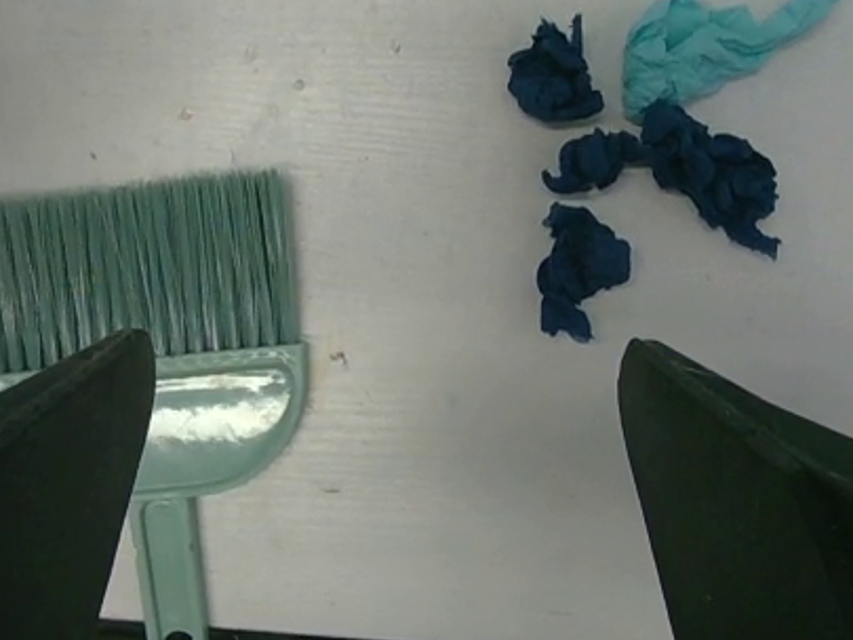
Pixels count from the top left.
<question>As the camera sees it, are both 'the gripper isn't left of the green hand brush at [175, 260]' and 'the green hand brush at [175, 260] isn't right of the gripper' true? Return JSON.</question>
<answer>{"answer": "yes"}</answer>
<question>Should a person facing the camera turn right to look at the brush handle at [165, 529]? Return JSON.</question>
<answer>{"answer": "yes"}</answer>
